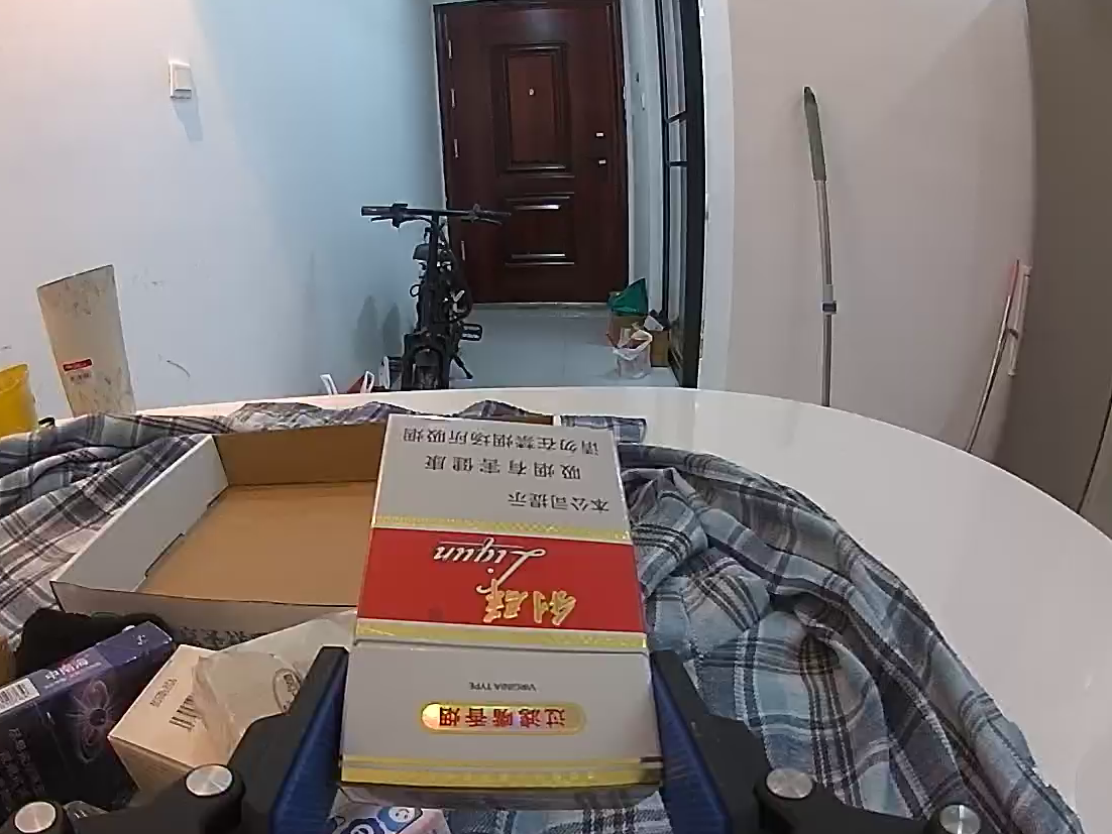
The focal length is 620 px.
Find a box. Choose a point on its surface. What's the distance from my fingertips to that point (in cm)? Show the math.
Where the fingertips would meet: at (495, 673), depth ≈ 12.9 cm
Box: at (502, 668), depth ≈ 10.8 cm
Ahead = object depth - fingertip depth = 10.8 - 12.9 = -2.1 cm
Right of the fingertips ≈ 0.1 cm
Down from the fingertips ≈ -0.7 cm
Total distance = sqrt(ahead^2 + right^2 + down^2) = sqrt((-2.1)^2 + 0.1^2 + (-0.7)^2) = 2.2 cm
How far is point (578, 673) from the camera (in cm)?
10.9
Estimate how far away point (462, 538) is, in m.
0.125
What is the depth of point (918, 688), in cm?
19.2
